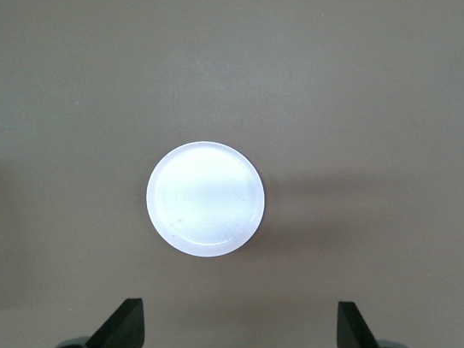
Input: alignment move for the white plate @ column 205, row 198? Report lengths in inches.
Output: left: 3.2 inches and up: 0.0 inches
Input: Distance from the jaw tips to the white plate along the approach axis? Report lengths in inches.
Output: ~14.6 inches
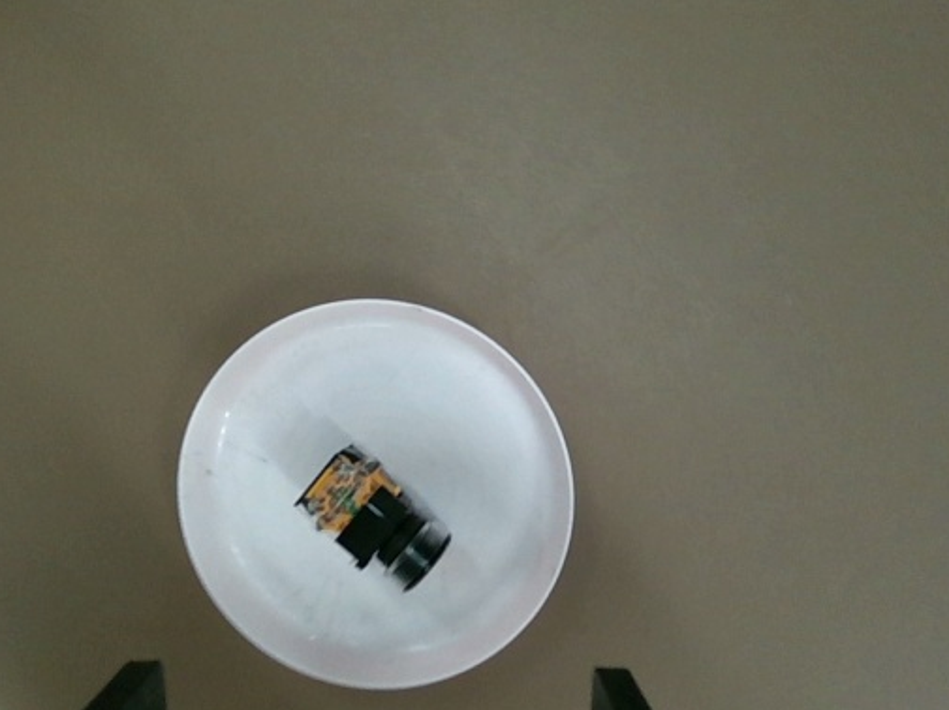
Input: Distance from the jaw tips to the switch @ column 374, row 517 along the approach axis? Report lengths in inches.
Output: ~6.3 inches
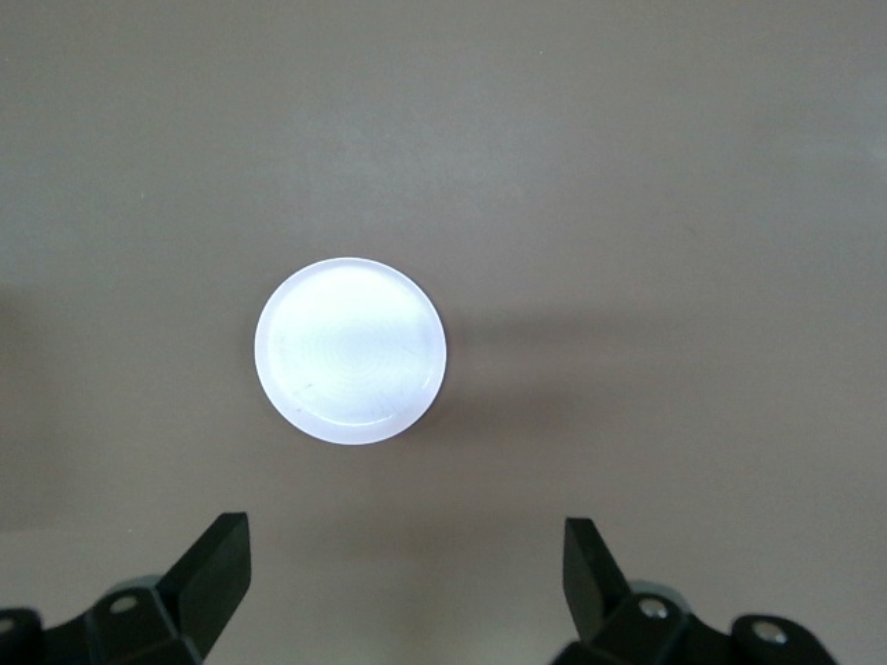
Input: Distance from the jaw tips to the white plate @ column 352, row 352 along the approach axis? Report lengths in inches.
Output: ~14.6 inches
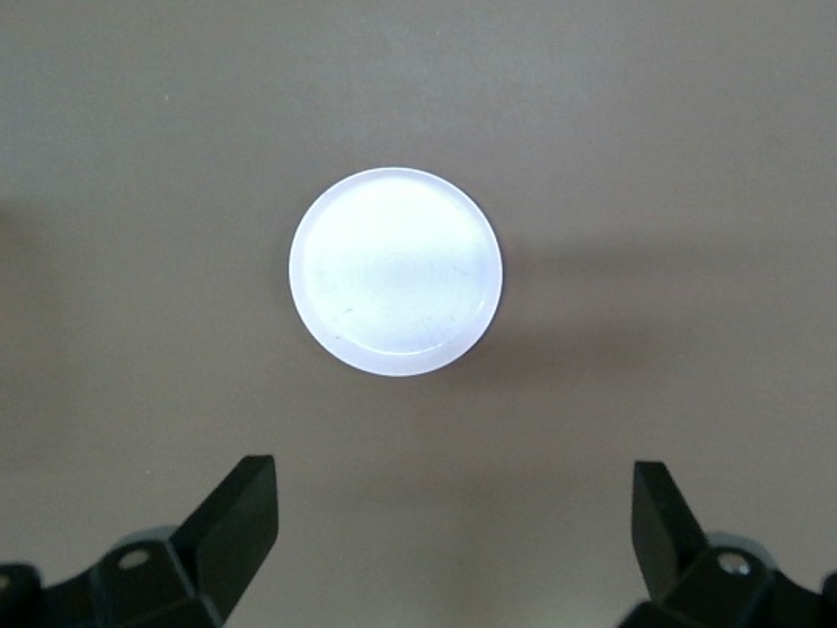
Input: Distance from the jaw tips to the white plate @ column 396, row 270 along the approach axis? Report lengths in inches.
Output: ~15.0 inches
